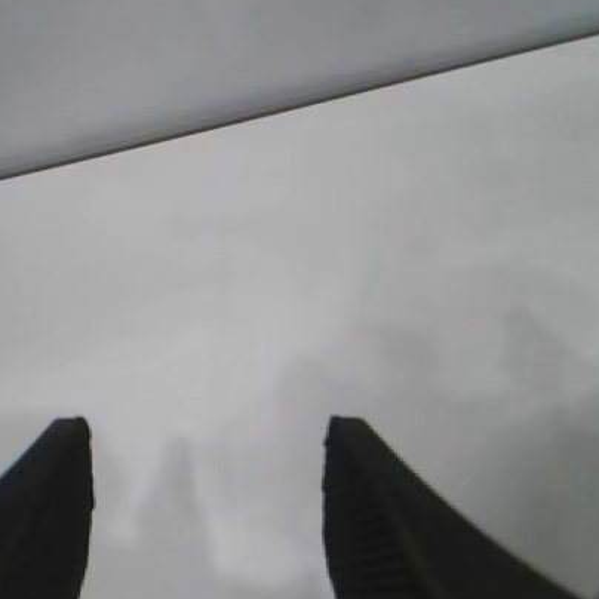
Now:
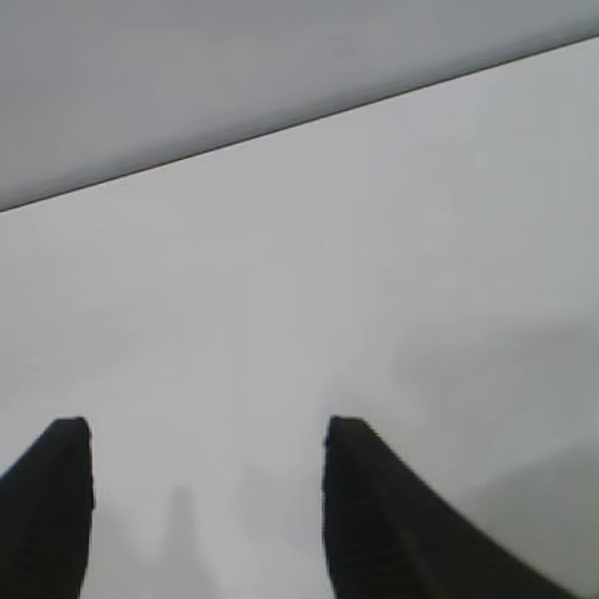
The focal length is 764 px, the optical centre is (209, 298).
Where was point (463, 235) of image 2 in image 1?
[500, 234]
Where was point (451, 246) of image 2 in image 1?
[486, 247]
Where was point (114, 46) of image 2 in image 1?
out of view
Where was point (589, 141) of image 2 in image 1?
out of view
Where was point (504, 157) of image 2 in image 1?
[552, 145]
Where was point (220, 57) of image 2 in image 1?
[237, 6]
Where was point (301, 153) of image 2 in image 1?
[322, 125]
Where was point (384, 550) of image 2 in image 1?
on the gripper
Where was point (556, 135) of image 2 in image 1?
out of view
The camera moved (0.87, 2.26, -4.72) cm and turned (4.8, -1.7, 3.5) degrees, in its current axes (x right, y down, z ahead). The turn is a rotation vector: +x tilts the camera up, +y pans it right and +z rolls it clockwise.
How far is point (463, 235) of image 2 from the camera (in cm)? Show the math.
Same point in image 1: (500, 234)
Lens distortion: small
Corrected for the turn = (500, 234) rotated by (-4.8, 1.7, -3.5) degrees = (522, 279)
Parallax in x = 522 - 463 = 59 px
Pixels from centre = 522 - 209 = 313 px
Depth = (focal length · move right - pixels from centre · move ahead) / parallax = (764 · 0.87 - 313 · (-4.72)) / 59 = (664.68 - (-1477.36)) / 59 = 2142.04 / 59 = 36.3 cm
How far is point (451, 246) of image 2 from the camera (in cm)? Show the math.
Same point in image 1: (486, 247)
Lens distortion: small
Corrected for the turn = (486, 247) rotated by (-4.8, 1.7, -3.5) degrees = (509, 293)
Parallax in x = 509 - 451 = 58 px
Pixels from centre = 509 - 209 = 300 px
Depth = (focal length · move right - pixels from centre · move ahead) / parallax = (764 · 0.87 - 300 · (-4.72)) / 58 = (664.68 - (-1416)) / 58 = 2080.68 / 58 = 35.9 cm
